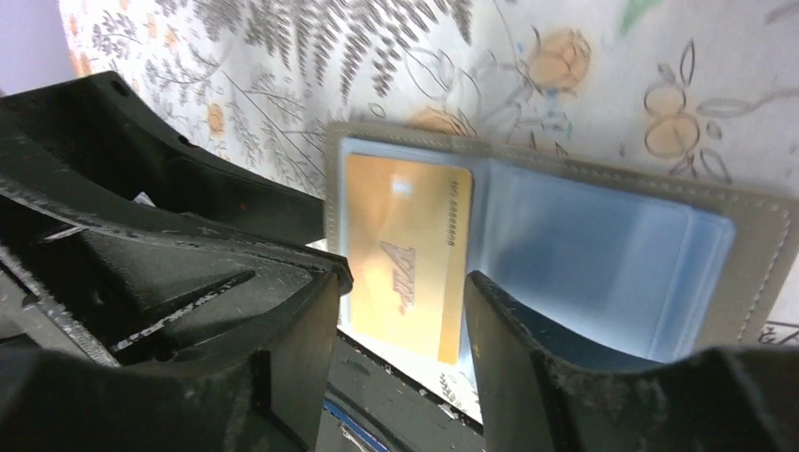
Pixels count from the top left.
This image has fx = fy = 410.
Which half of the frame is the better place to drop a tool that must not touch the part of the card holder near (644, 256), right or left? left
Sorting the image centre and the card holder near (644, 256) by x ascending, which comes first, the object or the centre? the centre
